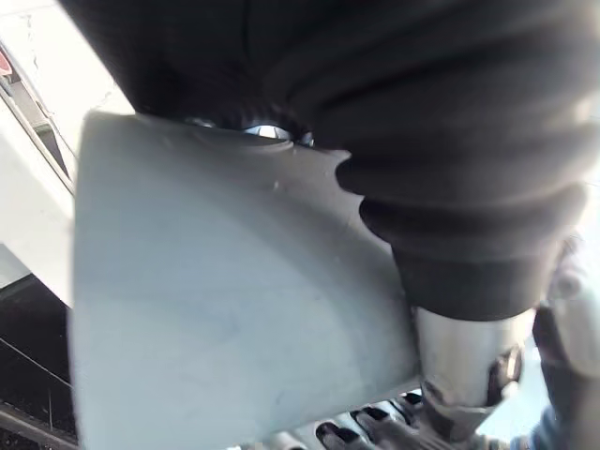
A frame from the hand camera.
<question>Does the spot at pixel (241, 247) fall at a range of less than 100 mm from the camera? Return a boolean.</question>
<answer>True</answer>
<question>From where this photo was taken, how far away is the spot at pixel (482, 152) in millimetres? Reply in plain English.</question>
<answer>In camera coordinates, the spot at pixel (482, 152) has a depth of 42 mm.</answer>
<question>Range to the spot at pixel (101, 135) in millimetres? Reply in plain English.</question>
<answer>The spot at pixel (101, 135) is at a depth of 63 mm.</answer>
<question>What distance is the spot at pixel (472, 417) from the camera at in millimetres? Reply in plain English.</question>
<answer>The estimated depth of the spot at pixel (472, 417) from the camera is 76 mm.</answer>
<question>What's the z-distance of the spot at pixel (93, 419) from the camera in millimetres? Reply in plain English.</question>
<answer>The spot at pixel (93, 419) has a depth from the camera of 63 mm.</answer>
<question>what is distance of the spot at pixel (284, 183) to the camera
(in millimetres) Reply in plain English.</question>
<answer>In this image, the depth of the spot at pixel (284, 183) is roughly 83 mm.</answer>
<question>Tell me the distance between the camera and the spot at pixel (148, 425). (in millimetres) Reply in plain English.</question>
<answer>Along the camera's viewing axis, the spot at pixel (148, 425) is 67 mm out.</answer>
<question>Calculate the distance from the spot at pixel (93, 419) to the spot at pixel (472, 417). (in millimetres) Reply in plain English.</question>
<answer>Measured in 3D, the distance from the spot at pixel (93, 419) to the spot at pixel (472, 417) is 93 mm.</answer>
